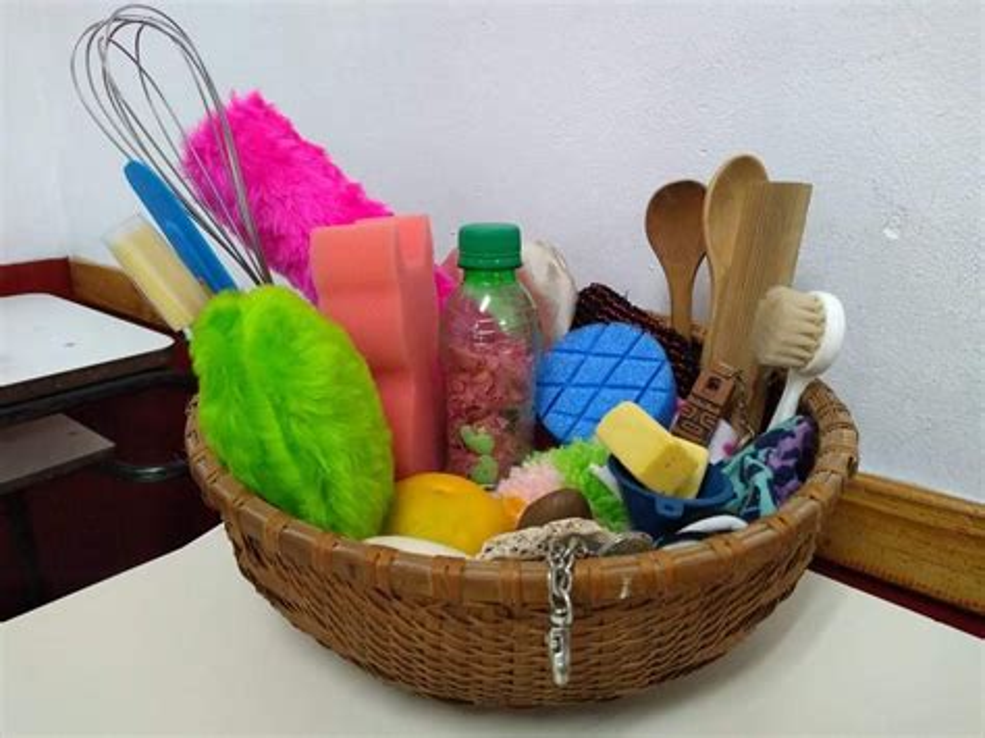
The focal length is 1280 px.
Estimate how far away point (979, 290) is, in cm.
84.8
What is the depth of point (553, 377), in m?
0.895
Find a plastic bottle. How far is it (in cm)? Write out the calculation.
Location: (489, 356)
Endpoints: (487, 485), (491, 223)
Apparent size = √((491 - 487)² + (485 - 223)²) = 262 px
Real size ≈ 17.9 cm
Depth = focal length × real size / apparent size = 1280 × 17.9 / 262 = 87.5 cm
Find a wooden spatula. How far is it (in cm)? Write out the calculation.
Location: (757, 275)
Endpoints: (751, 423), (780, 183)
Apparent size = √((780 - 751)² + (423 - 183)²) = 242 px
Real size ≈ 16.0 cm
Depth = focal length × real size / apparent size = 1280 × 16.0 / 242 = 84.6 cm
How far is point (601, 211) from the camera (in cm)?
102.4
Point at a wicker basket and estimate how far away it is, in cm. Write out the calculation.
Location: (510, 595)
Endpoints: (273, 601), (803, 570)
Apparent size = √((803 - 273)² + (601 - 570)²) = 531 px
Real size ≈ 29.0 cm
Depth = focal length × real size / apparent size = 1280 × 29.0 / 531 = 69.9 cm
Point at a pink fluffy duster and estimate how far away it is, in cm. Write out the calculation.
Location: (275, 183)
Endpoints: (206, 119), (325, 225)
Apparent size = √((325 - 206)² + (225 - 119)²) = 159 px
Real size ≈ 11.3 cm
Depth = focal length × real size / apparent size = 1280 × 11.3 / 159 = 91.0 cm
